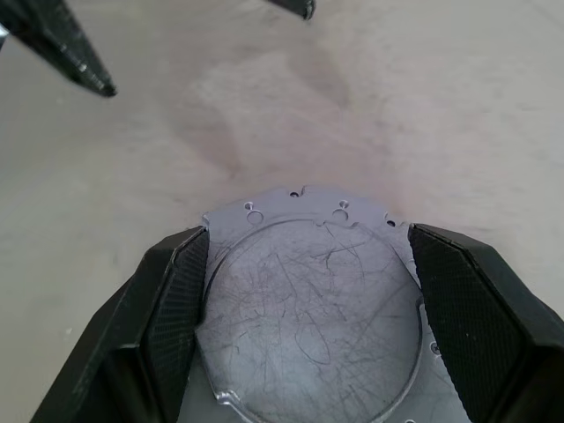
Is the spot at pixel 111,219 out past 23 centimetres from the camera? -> no
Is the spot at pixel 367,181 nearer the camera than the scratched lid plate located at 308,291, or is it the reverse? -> The scratched lid plate located at 308,291 is the nearer one.
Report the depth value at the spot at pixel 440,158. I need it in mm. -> Approximately 159 millimetres.
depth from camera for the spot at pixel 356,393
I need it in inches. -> The spot at pixel 356,393 sits about 3.1 inches away.
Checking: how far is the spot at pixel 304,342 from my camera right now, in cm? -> Approximately 8.5 centimetres.
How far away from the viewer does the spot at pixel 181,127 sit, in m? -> Around 0.170 metres.
